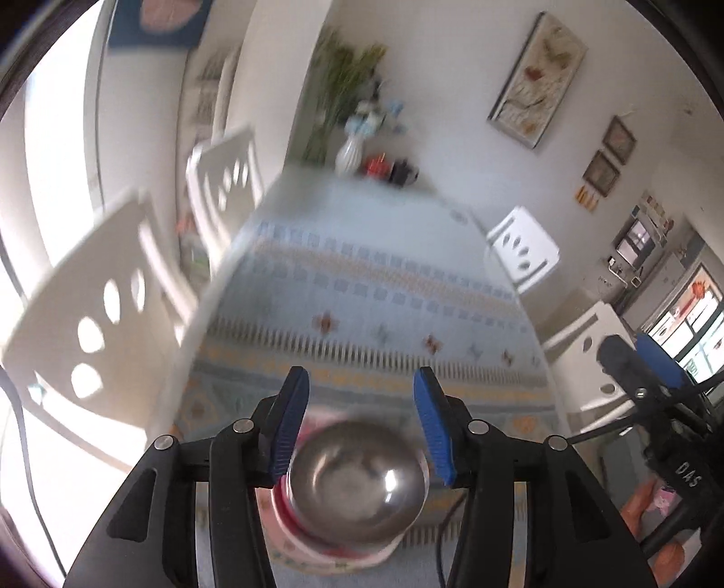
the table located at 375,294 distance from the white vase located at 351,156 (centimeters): 63.1
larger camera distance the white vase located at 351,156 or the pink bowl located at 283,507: white vase
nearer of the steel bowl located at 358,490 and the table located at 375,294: steel bowl
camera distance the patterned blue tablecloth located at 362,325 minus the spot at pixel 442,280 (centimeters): -18.2
